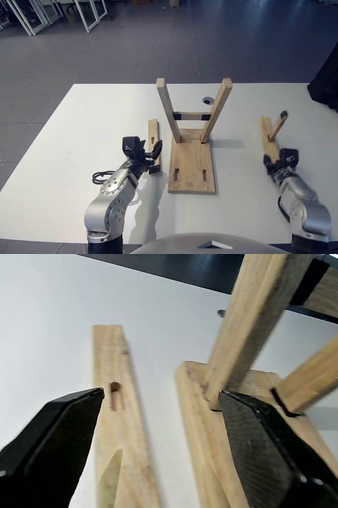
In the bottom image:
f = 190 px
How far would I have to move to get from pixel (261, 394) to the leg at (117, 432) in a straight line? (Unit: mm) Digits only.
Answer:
162
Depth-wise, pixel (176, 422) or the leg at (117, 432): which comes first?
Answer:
leg at (117, 432)
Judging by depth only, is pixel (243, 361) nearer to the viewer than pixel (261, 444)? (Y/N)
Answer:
N
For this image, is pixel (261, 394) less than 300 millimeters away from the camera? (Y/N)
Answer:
Y
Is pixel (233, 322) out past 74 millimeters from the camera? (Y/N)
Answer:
Y
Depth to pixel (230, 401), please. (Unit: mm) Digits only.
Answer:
87
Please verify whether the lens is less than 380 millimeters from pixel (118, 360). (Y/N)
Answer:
Y
